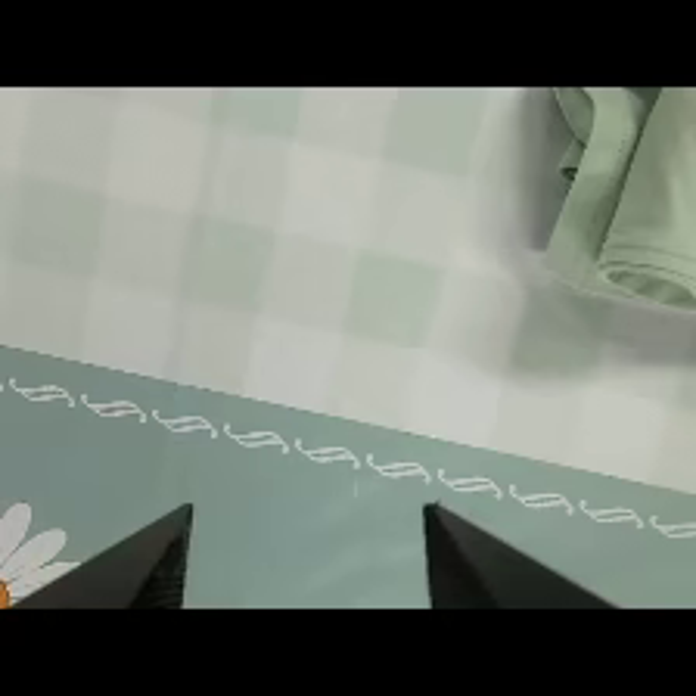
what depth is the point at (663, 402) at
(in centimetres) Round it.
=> 35
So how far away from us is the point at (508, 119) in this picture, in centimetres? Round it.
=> 32
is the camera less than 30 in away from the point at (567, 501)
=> yes
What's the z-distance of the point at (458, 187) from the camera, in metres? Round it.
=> 0.33
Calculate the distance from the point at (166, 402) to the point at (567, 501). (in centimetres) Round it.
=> 21
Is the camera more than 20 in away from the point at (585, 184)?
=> no
